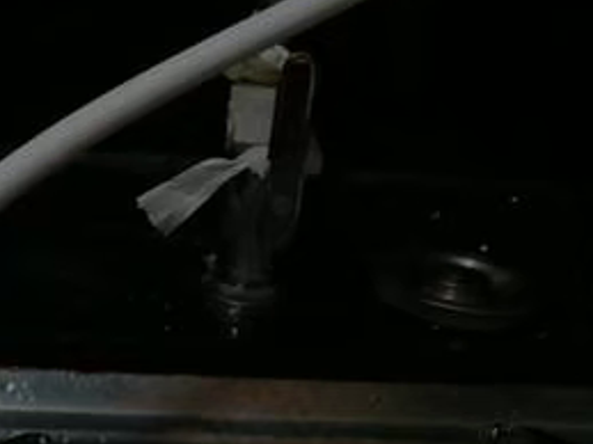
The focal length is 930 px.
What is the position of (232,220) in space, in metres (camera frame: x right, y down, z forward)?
(-0.029, 0.000, 0.412)

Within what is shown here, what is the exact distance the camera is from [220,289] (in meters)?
0.43

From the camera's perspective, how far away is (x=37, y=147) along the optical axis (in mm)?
270

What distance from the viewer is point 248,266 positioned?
42.4cm

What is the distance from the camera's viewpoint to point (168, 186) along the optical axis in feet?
1.28

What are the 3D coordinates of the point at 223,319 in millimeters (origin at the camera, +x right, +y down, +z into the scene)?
(-34, 45, 422)

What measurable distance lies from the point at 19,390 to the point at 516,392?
222 millimetres

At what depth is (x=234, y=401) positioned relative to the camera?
39.0 cm

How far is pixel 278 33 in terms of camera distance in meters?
0.29

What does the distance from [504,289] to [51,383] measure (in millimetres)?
227

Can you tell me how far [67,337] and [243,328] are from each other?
8.0cm

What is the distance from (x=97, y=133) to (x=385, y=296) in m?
0.21

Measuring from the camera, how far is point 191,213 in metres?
0.39

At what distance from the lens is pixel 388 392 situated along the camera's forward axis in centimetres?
41.0

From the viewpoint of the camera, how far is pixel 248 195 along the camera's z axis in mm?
394

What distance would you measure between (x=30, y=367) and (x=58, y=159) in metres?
0.14

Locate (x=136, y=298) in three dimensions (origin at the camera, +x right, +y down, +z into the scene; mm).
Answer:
(-76, 36, 427)
